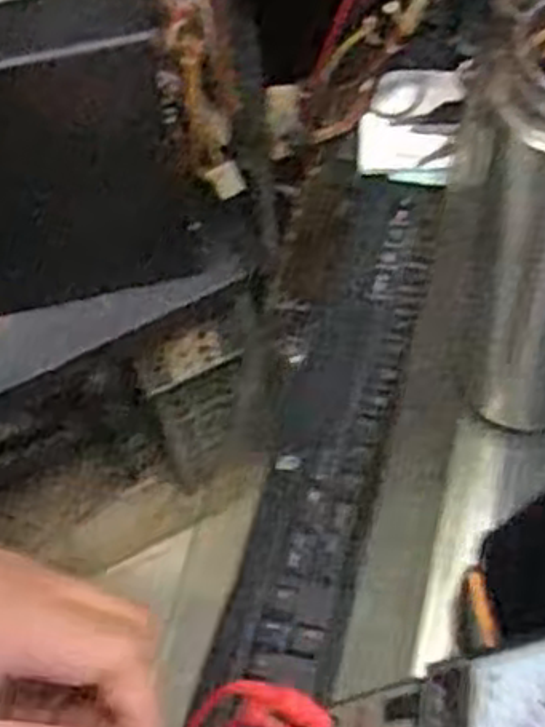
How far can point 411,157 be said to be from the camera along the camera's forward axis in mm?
813

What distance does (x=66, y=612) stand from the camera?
1.144ft

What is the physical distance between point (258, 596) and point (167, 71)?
0.439m

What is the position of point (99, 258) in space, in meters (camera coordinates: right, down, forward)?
(-0.160, -0.098, 1.050)

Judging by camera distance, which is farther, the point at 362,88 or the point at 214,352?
the point at 214,352

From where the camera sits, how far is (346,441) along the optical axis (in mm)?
681

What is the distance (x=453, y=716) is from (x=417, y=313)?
1.203ft

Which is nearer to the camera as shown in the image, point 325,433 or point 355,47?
point 325,433

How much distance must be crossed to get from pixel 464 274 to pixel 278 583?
216 millimetres

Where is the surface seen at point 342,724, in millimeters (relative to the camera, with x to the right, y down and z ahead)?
(27, 139, 418)

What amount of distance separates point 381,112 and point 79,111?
255 mm

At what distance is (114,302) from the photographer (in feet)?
3.467

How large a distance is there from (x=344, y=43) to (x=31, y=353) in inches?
16.44

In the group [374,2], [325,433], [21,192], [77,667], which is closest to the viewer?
[77,667]

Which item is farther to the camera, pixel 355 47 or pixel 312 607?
pixel 355 47

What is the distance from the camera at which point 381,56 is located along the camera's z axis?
0.821 m

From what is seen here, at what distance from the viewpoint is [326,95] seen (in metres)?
0.858

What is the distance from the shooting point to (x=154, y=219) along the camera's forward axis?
101.2 centimetres

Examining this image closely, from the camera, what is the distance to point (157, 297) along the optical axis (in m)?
1.053

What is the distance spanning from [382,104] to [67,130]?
271mm

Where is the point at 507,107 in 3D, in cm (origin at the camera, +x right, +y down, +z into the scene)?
(8.1, -8.7, 38.0)

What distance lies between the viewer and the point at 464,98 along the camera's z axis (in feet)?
2.612

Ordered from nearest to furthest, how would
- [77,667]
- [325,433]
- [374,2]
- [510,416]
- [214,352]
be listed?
1. [77,667]
2. [510,416]
3. [325,433]
4. [374,2]
5. [214,352]
